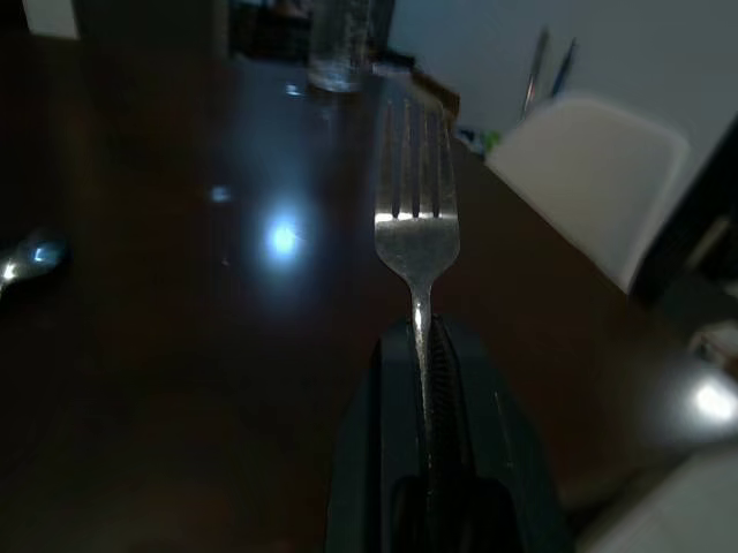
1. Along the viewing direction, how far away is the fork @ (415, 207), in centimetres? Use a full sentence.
The camera sees the fork @ (415, 207) at a depth of 13.8 centimetres.
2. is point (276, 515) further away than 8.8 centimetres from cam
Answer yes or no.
Yes
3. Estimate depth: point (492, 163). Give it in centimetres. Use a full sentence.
The distance between the lens and point (492, 163) is 79.0 centimetres.
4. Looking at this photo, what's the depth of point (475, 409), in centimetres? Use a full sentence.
Point (475, 409) lies at roughly 7.6 centimetres from the camera.
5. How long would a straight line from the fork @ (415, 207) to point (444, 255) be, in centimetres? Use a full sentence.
A string stretched from the fork @ (415, 207) to point (444, 255) would measure 2.0 centimetres.
